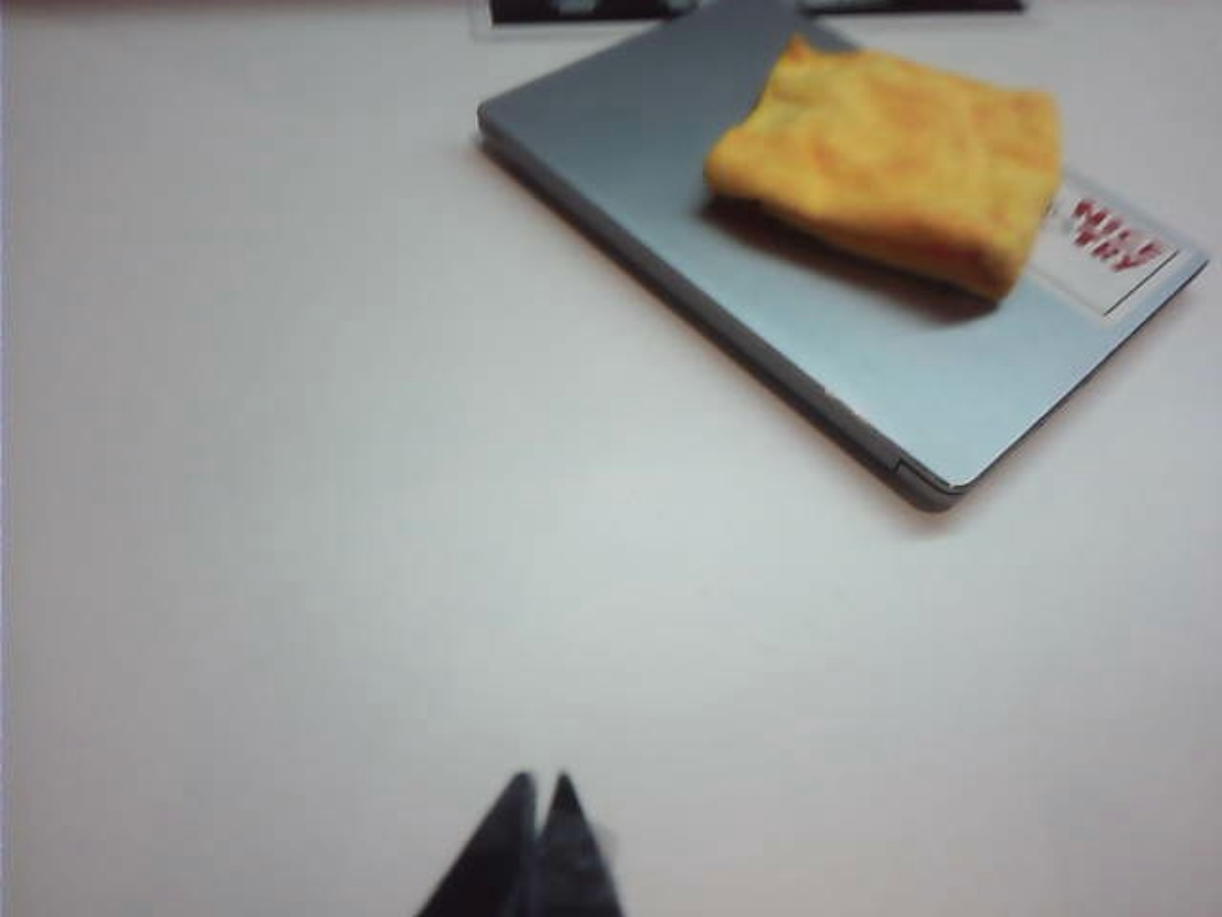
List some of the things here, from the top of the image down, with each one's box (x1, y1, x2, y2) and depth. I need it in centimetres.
- gray laptop: [479, 0, 1207, 508], 38.2 cm
- yellow cloth: [705, 36, 1060, 298], 43.8 cm

